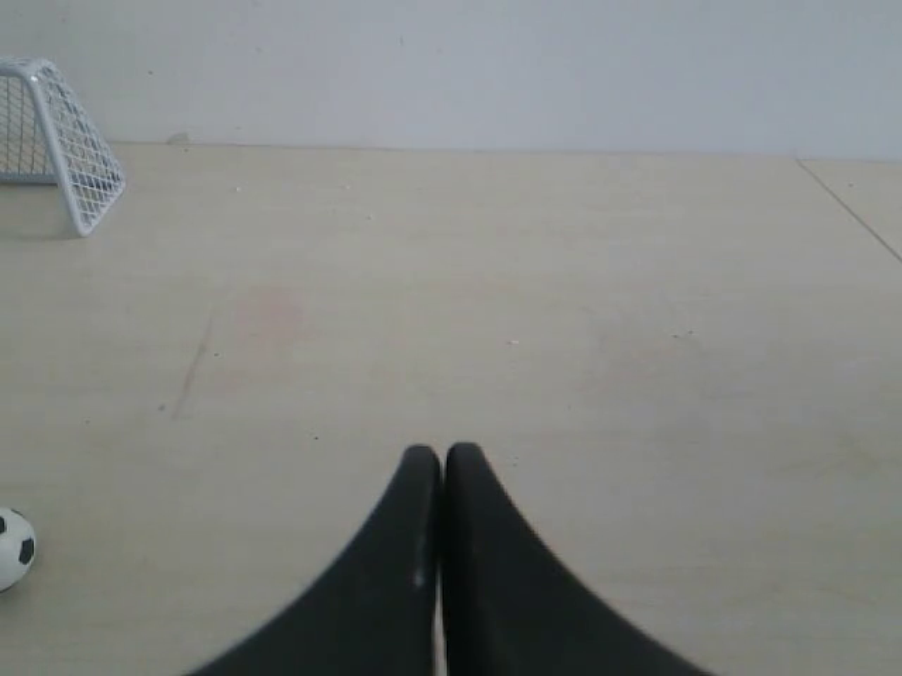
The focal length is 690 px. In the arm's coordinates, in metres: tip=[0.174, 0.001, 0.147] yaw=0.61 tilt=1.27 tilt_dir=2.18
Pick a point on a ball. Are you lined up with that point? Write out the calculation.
Ball: at (26, 542)
Spot straight below the gripper: below the picture
Offset right in the picture: about -0.173 m
Offset up in the picture: about 0.098 m
Picture right, in the arm's axes = (cos(yaw), sin(yaw)) = (cos(0.61), sin(0.61)) = (0.820, 0.573)
Picture up, in the arm's axes = (-sin(yaw), cos(yaw)) = (-0.573, 0.820)
Move = offset right * picture right + offset up * picture up = -0.173 * (0.820, 0.573) + 0.098 * (-0.573, 0.820) = (-0.198, -0.019) m
Target = tip + move = (0.174, 0.001) + (-0.198, -0.019) = (-0.024, -0.018) m
Length of the move = sqrt((-0.198)^2 + (-0.019)^2) = 0.199 m
Lined up (within 0.02 m)? 0.199 >= 0.02, so no
